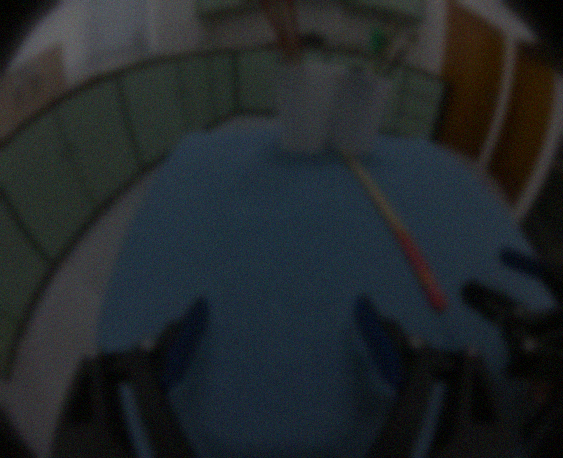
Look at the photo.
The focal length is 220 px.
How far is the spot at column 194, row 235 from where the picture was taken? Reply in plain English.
About 172 millimeters.
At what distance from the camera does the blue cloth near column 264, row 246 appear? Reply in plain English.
165 millimeters.
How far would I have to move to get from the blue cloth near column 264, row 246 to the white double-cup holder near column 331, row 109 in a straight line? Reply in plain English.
They're about 197 millimeters apart.
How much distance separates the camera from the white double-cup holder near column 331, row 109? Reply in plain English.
Estimated at 231 millimeters.
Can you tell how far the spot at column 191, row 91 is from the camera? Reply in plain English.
That's 1270 millimeters.
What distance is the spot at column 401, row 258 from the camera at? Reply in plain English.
It's roughly 159 millimeters from the lens.
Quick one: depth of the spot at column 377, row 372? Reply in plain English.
Its depth is about 102 millimeters.
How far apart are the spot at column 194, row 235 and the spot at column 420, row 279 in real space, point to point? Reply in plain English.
roughly 189 millimeters
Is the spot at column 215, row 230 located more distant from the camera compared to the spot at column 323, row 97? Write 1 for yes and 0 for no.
0
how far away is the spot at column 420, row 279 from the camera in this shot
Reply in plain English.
144 millimeters from the camera.
